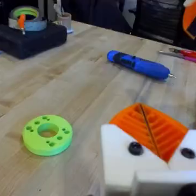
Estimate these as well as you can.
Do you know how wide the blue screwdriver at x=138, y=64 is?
4.5 cm
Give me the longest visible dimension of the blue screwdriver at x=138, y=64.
20.7 cm
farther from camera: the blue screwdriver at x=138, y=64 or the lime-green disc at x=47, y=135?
The blue screwdriver
